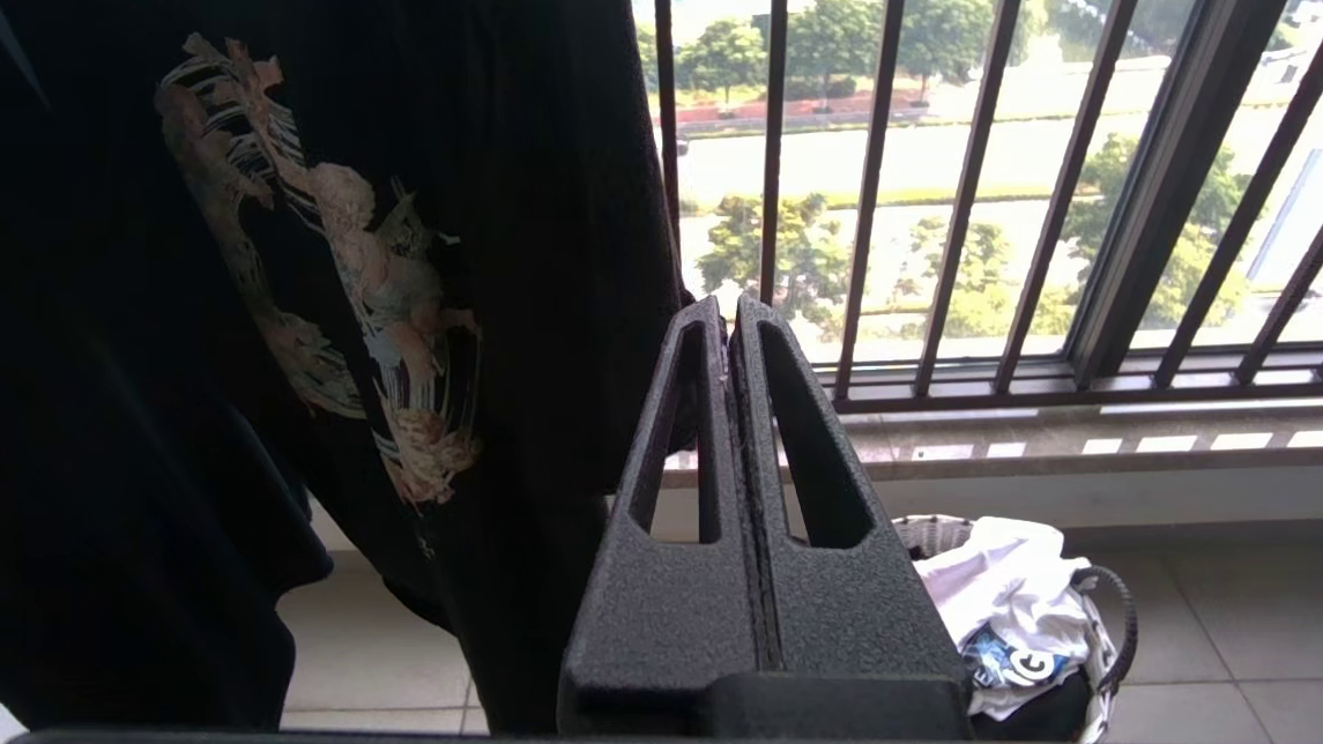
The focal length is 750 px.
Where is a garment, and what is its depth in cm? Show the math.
Position in the image: (1010, 607)
Endpoints: (984, 517), (1047, 690)
Apparent span = sqrt((1047 - 984)**2 + (690 - 517)**2) = 184 px
True span ~ 21.2 cm
Distance = focal length * true span / apparent span = 750 * 21.2 / 184 = 86.4 cm
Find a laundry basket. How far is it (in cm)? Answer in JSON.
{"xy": [933, 535], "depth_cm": 101.2}
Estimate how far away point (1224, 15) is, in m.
0.841
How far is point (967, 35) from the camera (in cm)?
85.3
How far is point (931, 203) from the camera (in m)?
1.007
